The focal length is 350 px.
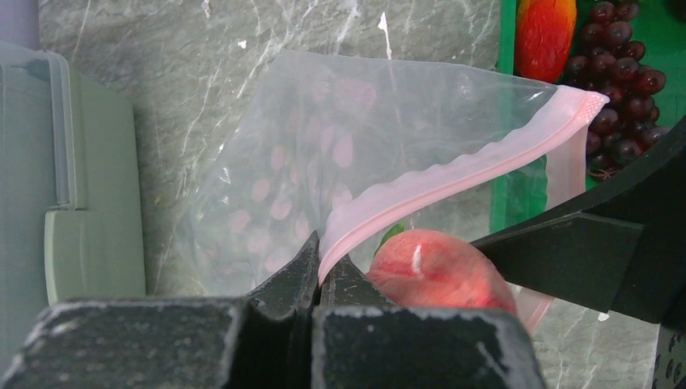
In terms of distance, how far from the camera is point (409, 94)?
0.392 metres

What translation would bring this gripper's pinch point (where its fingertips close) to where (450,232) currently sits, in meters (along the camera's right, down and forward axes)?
(0.122, 0.021, 0.226)

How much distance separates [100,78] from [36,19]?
0.515 ft

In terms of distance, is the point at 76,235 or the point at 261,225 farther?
the point at 261,225

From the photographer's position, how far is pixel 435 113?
38.4 centimetres

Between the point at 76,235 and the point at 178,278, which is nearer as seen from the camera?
the point at 76,235

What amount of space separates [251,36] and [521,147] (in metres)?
0.404

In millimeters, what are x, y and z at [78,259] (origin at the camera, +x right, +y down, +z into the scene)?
(-255, 61, 334)

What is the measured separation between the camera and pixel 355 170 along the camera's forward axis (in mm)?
394

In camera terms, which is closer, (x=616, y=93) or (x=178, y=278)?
(x=616, y=93)

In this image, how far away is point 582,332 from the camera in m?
0.343

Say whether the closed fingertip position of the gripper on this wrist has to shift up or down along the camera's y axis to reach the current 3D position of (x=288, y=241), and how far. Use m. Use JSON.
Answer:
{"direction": "down", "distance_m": 0.034}

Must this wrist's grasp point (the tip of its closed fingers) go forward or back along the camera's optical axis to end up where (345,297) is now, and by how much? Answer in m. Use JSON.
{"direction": "back", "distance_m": 0.070}

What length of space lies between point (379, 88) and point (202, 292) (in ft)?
1.070

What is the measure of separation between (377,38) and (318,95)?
0.095m

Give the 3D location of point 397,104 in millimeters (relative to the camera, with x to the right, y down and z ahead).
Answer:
(62, -103, 393)

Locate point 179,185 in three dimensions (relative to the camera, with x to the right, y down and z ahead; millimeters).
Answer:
(-209, -14, 448)

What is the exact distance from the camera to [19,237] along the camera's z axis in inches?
12.38

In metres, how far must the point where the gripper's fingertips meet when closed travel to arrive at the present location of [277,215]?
0.273

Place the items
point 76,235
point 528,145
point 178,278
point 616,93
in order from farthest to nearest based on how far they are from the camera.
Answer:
point 178,278 → point 76,235 → point 616,93 → point 528,145

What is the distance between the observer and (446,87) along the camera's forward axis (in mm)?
382

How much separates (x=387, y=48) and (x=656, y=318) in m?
0.352

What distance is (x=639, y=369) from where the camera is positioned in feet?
1.087

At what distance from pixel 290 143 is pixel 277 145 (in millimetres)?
17

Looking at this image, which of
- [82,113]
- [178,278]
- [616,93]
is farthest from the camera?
[178,278]

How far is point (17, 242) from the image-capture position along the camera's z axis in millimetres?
312

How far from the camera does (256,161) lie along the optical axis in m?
0.423
